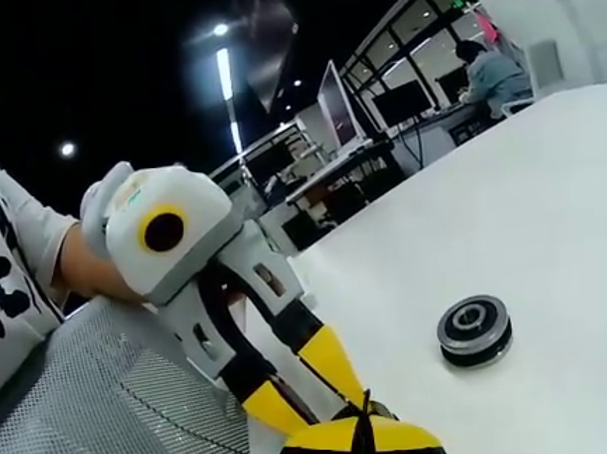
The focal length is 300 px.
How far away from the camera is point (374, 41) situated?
393.4 centimetres

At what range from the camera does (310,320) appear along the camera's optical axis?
148mm

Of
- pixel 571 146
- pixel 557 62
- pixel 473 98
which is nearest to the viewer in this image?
pixel 571 146

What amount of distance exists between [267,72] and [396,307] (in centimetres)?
84.6

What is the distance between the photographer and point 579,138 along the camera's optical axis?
0.922ft

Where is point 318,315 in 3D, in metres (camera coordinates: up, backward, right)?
(-0.094, -0.304, 0.015)

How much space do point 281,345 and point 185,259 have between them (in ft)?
0.580

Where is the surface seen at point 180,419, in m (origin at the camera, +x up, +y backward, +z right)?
(-0.149, -0.191, -0.109)

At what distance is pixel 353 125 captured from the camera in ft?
2.409

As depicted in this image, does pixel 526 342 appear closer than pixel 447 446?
No

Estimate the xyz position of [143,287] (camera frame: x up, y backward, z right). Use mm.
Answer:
(-30, -152, -94)

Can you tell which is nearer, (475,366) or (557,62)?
(475,366)

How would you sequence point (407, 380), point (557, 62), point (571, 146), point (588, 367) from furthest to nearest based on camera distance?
1. point (557, 62)
2. point (571, 146)
3. point (407, 380)
4. point (588, 367)

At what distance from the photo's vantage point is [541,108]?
0.568m

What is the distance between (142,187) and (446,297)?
214 millimetres

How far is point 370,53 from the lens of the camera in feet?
13.773

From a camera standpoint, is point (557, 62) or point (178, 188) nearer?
point (178, 188)

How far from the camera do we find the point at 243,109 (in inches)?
170.54

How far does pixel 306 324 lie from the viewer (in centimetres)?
14.7

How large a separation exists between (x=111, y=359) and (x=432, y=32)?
4.292 meters

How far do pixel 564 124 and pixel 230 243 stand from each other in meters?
0.584

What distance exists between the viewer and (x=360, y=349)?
0.682 feet

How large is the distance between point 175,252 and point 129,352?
6.28 inches
